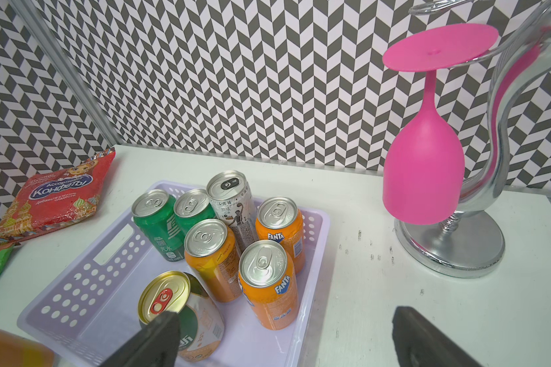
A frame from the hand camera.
What is the projected distance from the fingertips to the orange can at <267, 273> along the approach direction? That'd be 11.1cm.
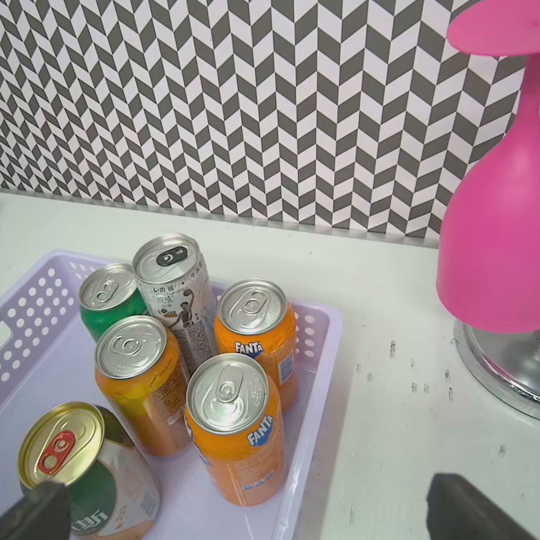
What is the projected distance from the fingertips to the green-and-gold can at <76, 450> along the approach direction? That'd be 9.8cm.
